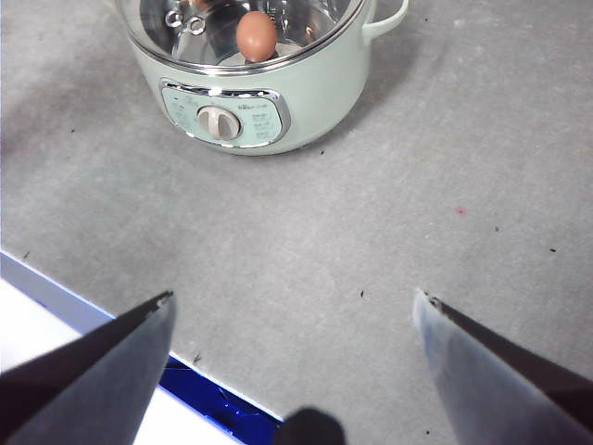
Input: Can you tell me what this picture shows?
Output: A pale green electric pot with a dial on its front and a brown egg inside sits on a speckled grey surface, with blurry gripper fingers in the foreground and something white and blue in the lower left corner.
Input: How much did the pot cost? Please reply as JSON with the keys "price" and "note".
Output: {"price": null, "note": "I can't tell what the pot cost from a photo."}
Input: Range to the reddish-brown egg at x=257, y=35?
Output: About 0.425 m.
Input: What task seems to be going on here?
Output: Possibly handling an egg in a cooking pot
